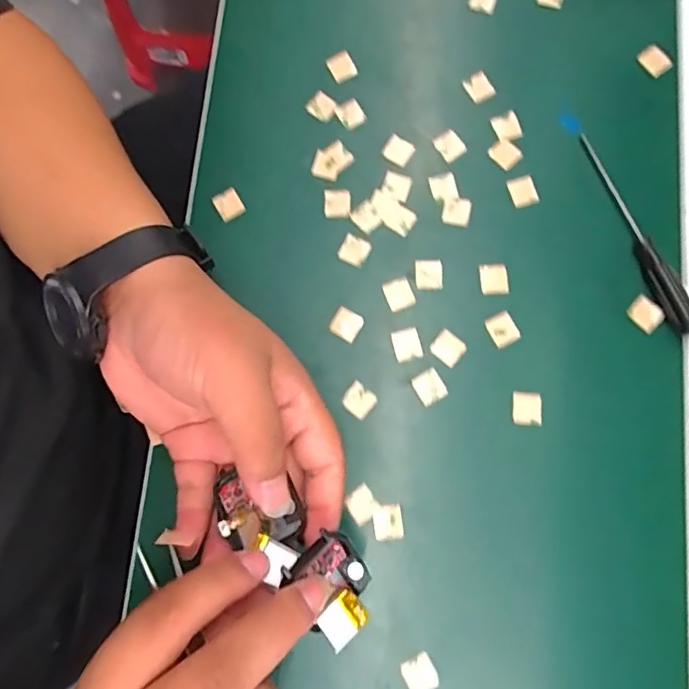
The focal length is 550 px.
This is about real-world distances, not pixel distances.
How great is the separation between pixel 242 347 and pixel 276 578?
102 mm

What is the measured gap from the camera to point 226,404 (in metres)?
0.226

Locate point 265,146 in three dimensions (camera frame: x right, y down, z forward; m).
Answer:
(-0.051, -0.127, 0.351)

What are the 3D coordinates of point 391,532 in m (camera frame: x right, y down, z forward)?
(0.026, 0.103, 0.299)

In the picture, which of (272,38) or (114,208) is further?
(272,38)

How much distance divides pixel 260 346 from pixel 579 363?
0.187m

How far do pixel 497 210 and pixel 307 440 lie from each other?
18.5 cm

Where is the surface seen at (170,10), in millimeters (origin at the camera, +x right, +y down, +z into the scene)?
(-389, -746, 1224)

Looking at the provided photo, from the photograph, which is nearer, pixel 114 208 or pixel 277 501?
pixel 277 501

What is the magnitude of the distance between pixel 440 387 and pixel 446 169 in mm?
136

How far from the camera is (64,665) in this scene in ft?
1.316

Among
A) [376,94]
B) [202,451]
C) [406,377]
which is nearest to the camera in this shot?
[202,451]

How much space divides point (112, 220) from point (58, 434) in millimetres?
125

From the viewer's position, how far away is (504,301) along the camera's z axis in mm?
322

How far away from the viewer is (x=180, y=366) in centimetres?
22.6

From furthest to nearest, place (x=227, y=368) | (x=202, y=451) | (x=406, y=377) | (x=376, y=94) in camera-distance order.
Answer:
(x=376, y=94) > (x=406, y=377) > (x=202, y=451) > (x=227, y=368)

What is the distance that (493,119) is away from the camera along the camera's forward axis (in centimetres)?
34.2

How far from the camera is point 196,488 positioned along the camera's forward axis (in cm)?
27.1

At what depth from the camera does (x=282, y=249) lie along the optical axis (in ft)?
1.099

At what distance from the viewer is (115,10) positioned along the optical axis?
0.996m

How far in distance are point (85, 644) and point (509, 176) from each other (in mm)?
448

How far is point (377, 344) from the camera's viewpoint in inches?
12.62
